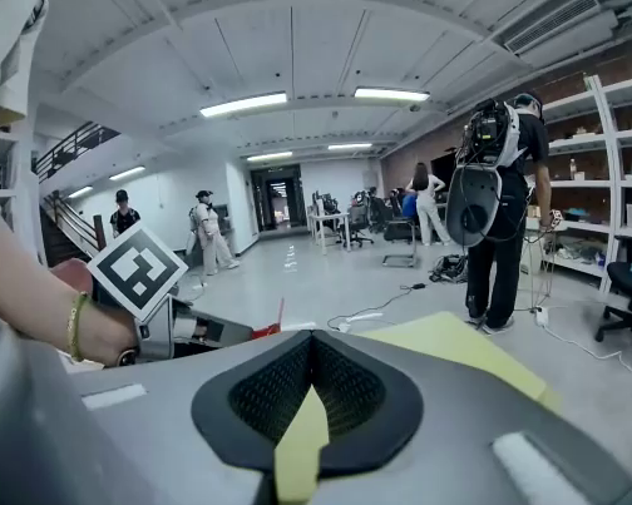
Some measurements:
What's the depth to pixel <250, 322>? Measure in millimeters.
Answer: 1628
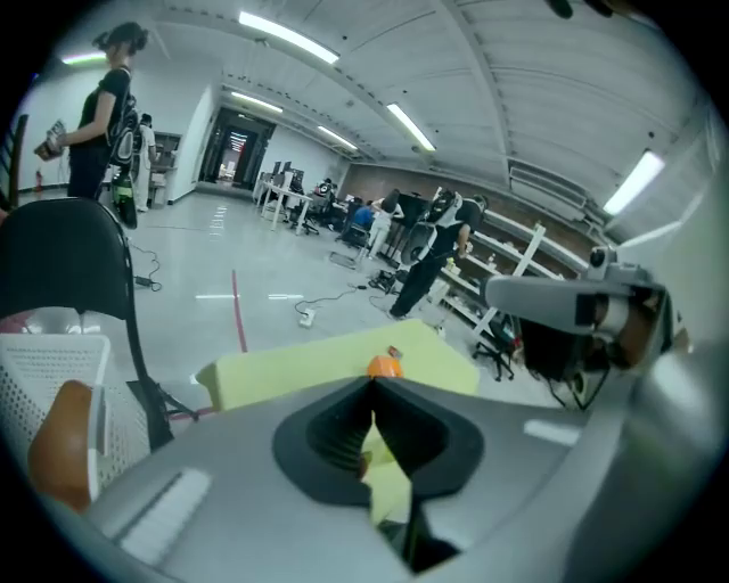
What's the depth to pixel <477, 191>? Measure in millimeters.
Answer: 2978
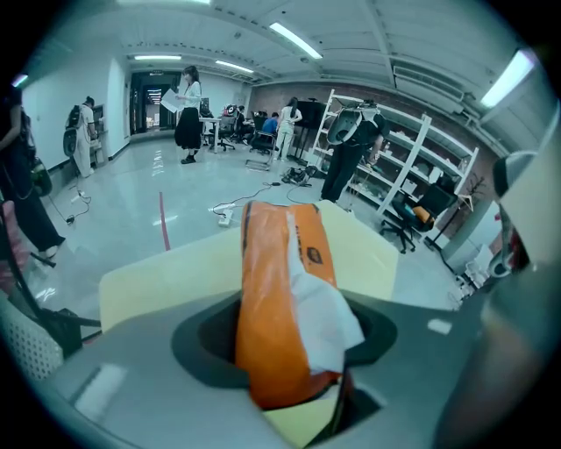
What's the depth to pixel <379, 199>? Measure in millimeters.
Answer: 2301
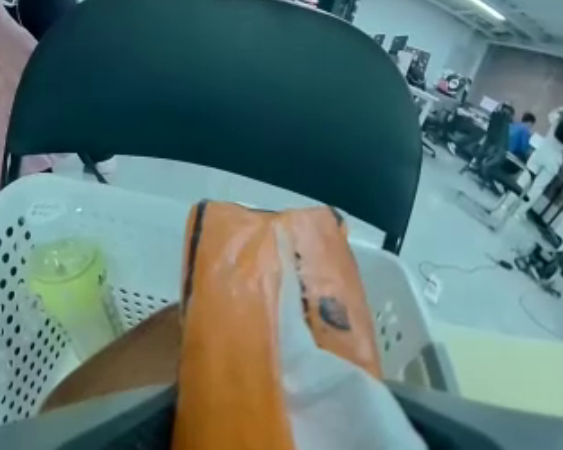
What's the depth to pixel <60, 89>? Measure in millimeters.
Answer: 211
